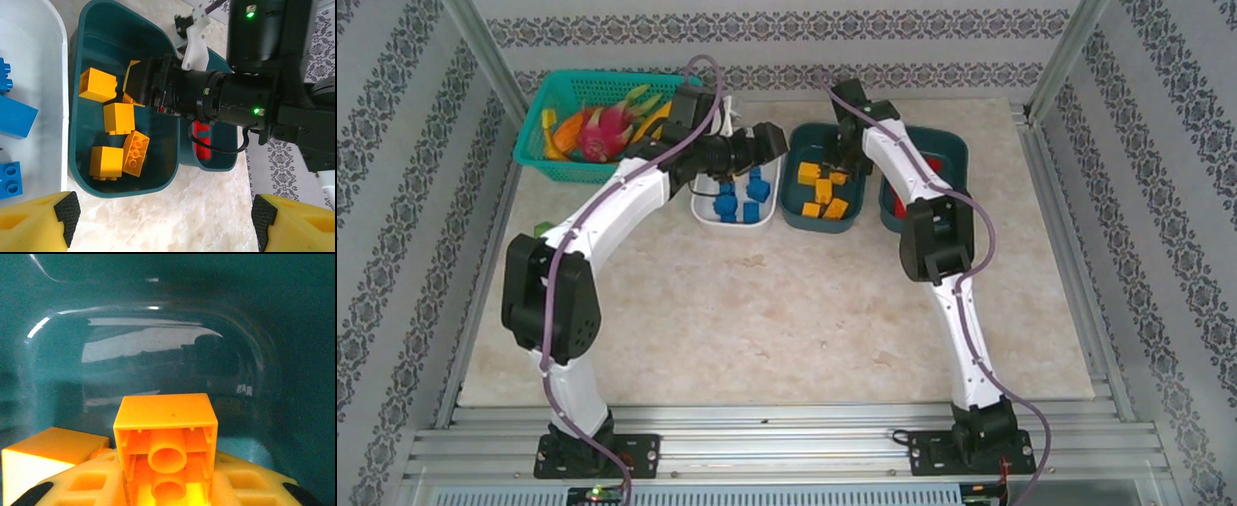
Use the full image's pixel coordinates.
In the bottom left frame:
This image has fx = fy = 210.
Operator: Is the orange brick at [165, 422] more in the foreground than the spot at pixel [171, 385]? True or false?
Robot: True.
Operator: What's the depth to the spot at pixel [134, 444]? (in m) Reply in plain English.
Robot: Roughly 0.072 metres from the viewpoint.
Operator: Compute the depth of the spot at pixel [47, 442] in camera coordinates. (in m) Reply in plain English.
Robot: That's 0.103 metres.
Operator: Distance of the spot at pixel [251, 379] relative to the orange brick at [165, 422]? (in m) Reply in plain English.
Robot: Straight line: 0.056 metres.
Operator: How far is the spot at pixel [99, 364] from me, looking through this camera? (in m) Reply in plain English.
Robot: Close to 0.114 metres.
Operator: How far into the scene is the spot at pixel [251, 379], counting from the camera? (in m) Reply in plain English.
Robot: It's 0.100 metres away.
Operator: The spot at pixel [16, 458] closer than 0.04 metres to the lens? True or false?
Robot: False.
